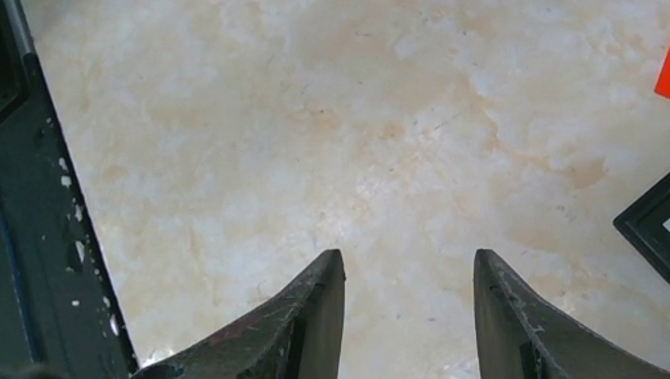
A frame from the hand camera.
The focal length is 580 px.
Depth to pixel <577, 110>, please. Give it in mm.
around 282 millimeters

depth from camera for pixel <135, 268>
Give it in mm.
around 394 millimeters

Which lies at a shorter distance from the camera: pixel <606, 134> or pixel <422, 146>?
pixel <606, 134>

Quick one: pixel <511, 236> or pixel <320, 155>, which is farther out from the camera?
pixel <320, 155>

What's the 3D distance pixel <577, 110> to pixel <320, 155>? Give it in mm.
around 151 millimeters

What's the z-distance of pixel <398, 217> from the camera? Give it in mm.
around 314 millimeters

Checking: how far is pixel <606, 134> from pixel <511, 236>? Give it in mm.
around 71 millimeters

